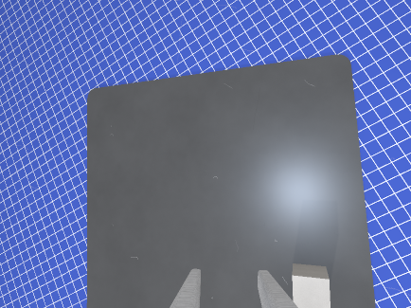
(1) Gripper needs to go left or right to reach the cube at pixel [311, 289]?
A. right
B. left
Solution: A
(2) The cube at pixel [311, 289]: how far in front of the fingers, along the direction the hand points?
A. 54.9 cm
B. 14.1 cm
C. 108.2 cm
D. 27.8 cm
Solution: B
